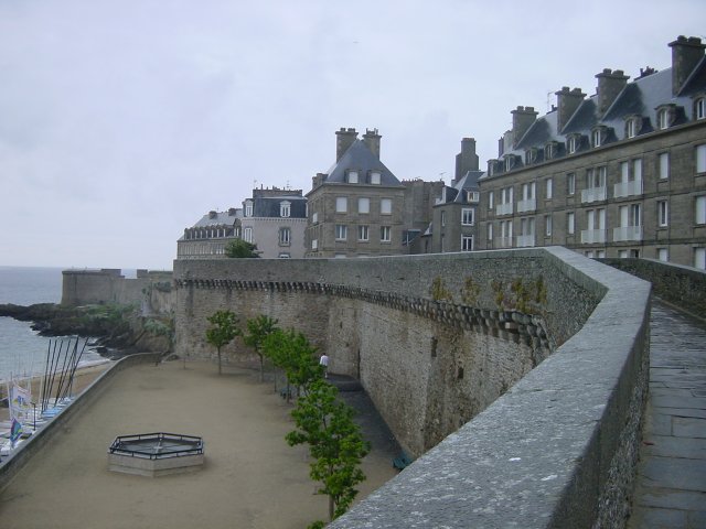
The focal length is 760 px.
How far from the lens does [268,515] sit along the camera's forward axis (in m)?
16.3

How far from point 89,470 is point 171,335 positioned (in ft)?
108

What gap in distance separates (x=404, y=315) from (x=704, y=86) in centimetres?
1515

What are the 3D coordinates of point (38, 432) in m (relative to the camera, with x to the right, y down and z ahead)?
(-8.97, 4.79, 21.73)

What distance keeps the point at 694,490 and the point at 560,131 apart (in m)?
33.1

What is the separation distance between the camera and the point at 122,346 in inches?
2502

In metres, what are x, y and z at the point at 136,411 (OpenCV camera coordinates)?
(-7.74, 5.26, 27.25)

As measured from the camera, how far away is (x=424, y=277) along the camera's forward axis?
17328mm

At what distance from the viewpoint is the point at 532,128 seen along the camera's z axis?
39.0 m

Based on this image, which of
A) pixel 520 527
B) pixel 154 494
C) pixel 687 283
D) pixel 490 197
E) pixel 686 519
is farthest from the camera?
pixel 490 197

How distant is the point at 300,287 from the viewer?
3347cm

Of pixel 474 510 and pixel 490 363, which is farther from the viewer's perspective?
pixel 490 363

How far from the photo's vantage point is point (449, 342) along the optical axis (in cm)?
1594

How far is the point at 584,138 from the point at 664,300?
19.8m

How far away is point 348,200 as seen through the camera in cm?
4562

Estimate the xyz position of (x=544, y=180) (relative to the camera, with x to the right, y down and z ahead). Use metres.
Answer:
(8.91, -3.93, 35.50)

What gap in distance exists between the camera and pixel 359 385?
27109mm

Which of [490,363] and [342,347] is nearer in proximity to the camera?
[490,363]

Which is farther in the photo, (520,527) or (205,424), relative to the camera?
(205,424)

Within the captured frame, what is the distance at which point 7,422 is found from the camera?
30953 mm

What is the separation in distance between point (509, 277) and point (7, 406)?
3194 centimetres

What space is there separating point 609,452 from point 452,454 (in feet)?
3.06

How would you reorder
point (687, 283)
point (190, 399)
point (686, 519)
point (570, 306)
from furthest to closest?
point (190, 399)
point (687, 283)
point (570, 306)
point (686, 519)
